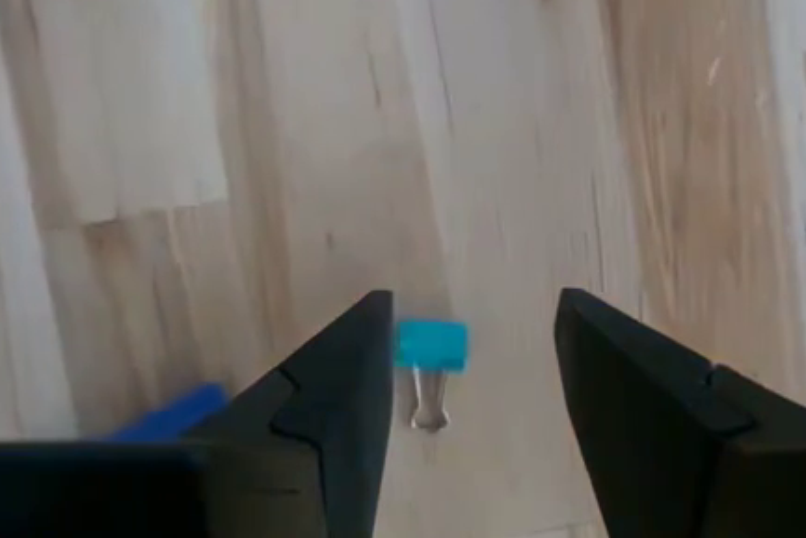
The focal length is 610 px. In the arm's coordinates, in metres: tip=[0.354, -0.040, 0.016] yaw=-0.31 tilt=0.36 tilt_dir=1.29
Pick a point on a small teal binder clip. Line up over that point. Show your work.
Small teal binder clip: pixel (429, 347)
Where the gripper would land: (476, 296)
Error right in the picture ~ -0.010 m
Error up in the picture ~ -0.012 m
Picture right, in the arm's axes = (cos(yaw), sin(yaw)) = (cos(-0.31), sin(-0.31)) = (0.952, -0.305)
Picture up, in the arm's axes = (-sin(yaw), cos(yaw)) = (0.305, 0.952)
Move = error right * picture right + error up * picture up = -0.010 * (0.952, -0.305) + (-0.012) * (0.305, 0.952) = (-0.013, -0.008) m
Target = tip + move = (0.354, -0.040) + (-0.013, -0.008) = (0.341, -0.048) m
Distance to move = sqrt((-0.013)**2 + (-0.008)**2) = 0.015 m
Lined up before the move (within 0.02 m)? 0.015 < 0.02, so yes
